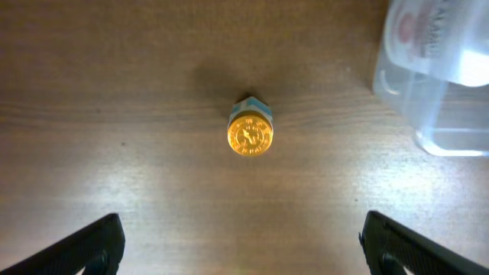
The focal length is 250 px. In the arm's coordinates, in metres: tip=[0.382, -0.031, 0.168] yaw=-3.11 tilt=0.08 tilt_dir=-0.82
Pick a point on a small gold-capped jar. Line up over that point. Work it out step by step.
Small gold-capped jar: at (250, 128)
Going straight down, the gripper lands at: (252, 120)
Offset right in the image ≈ -0.001 m
Offset up in the image ≈ -0.007 m
Image right, in the arm's axes = (cos(yaw), sin(yaw)) = (cos(-3.11), sin(-3.11)) = (-1.000, -0.032)
Image up, in the arm's axes = (-sin(yaw), cos(yaw)) = (0.032, -1.000)
Move = offset right × image right + offset up × image up = -0.001 × (-1.000, -0.032) + (-0.007) × (0.032, -1.000) = (0.001, 0.007) m
Goal = tip + move = (0.382, -0.031) + (0.001, 0.007) = (0.383, -0.024) m
Distance to move = √(0.001² + 0.007²) = 0.007 m
Lined up before moving (within 0.02 m)? 0.007 < 0.02, so yes
